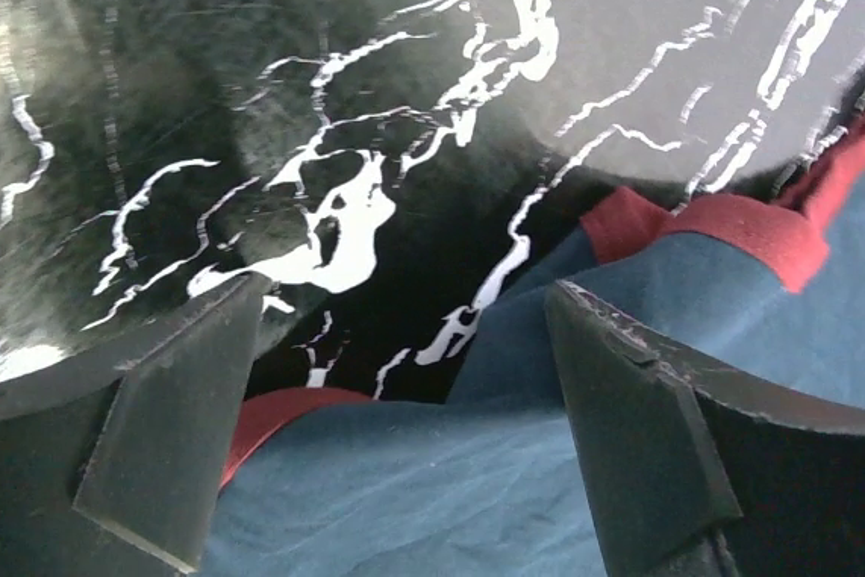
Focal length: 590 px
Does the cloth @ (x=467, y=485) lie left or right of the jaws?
Right

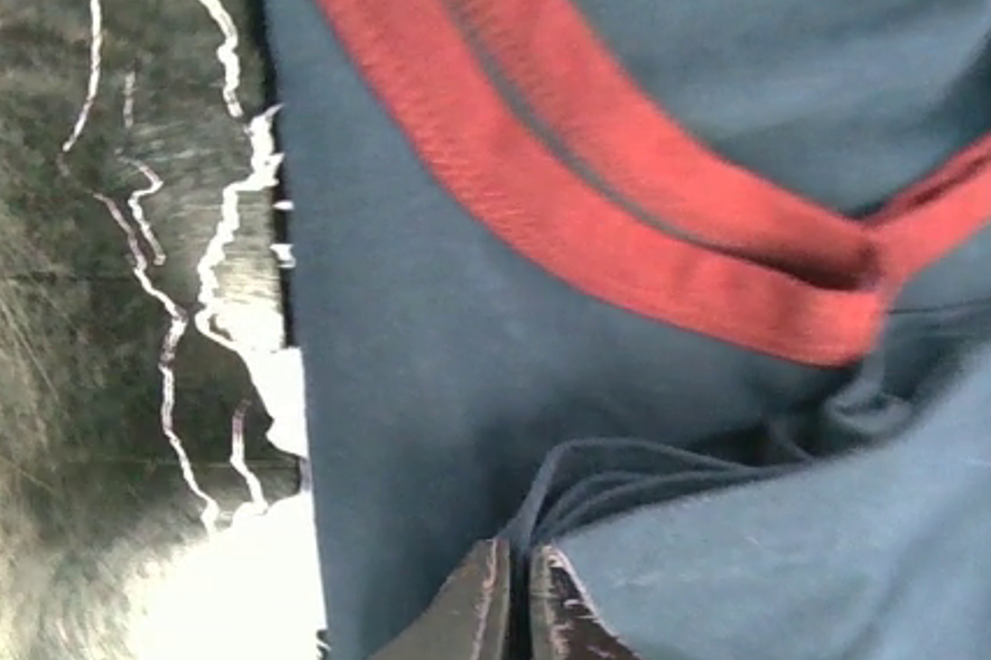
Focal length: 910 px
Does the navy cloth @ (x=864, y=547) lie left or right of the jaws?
Right

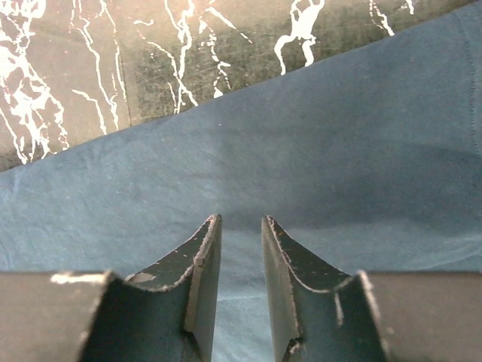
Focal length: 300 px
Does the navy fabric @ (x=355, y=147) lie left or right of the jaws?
Right

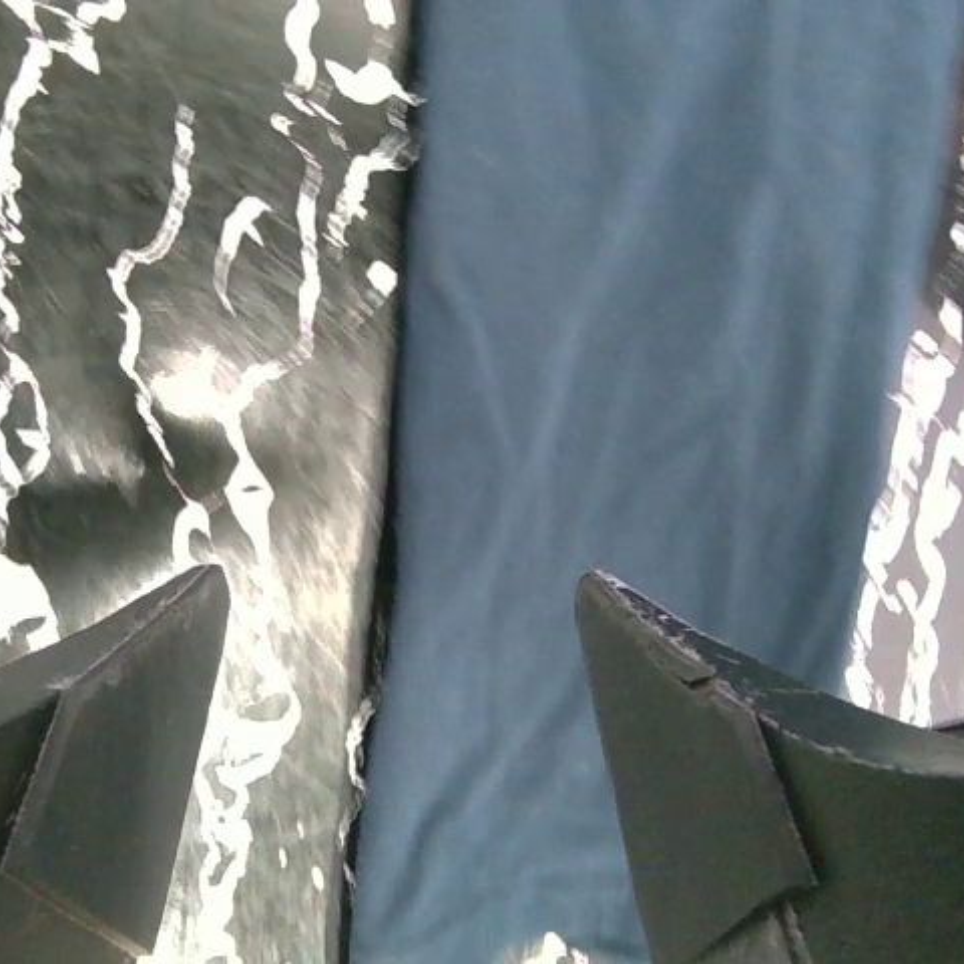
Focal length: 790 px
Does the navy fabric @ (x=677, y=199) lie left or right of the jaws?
Right

